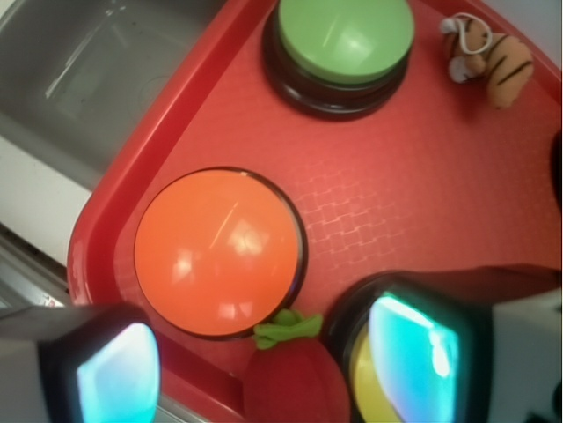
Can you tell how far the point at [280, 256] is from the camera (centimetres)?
12.2 cm
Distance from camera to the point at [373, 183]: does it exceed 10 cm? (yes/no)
Yes
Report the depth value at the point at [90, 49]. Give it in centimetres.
17.8 cm
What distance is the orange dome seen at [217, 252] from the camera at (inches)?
4.7 in
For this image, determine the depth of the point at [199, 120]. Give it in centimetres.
16.7 cm
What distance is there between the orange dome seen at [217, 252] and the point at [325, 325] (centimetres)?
7.2 cm
